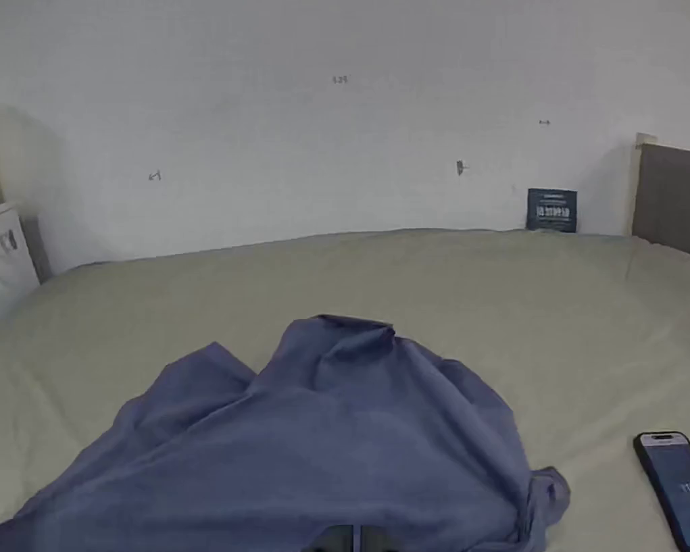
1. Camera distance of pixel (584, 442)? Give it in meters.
I'd estimate 0.312 m.
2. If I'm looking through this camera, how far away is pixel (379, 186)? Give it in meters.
It's 1.168 m away.
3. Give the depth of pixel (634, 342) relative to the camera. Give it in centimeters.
Depth: 45.3 cm.
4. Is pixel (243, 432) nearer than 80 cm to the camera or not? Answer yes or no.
yes
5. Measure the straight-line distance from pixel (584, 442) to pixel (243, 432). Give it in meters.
Estimated: 0.350 m.
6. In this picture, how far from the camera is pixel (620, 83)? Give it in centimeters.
Approximately 96.0 cm.
